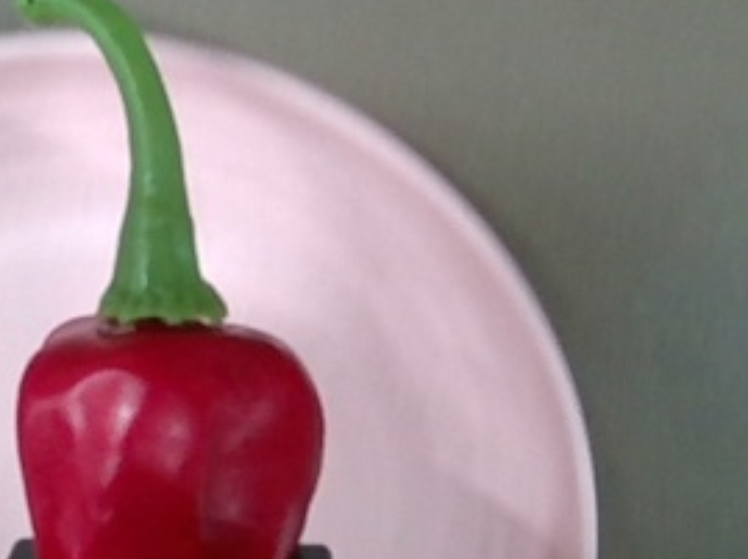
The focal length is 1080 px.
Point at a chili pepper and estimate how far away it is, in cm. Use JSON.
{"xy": [168, 421], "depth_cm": 12.3}
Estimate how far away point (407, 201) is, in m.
0.203
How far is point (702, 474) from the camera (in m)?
0.227
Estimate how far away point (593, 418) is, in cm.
22.7
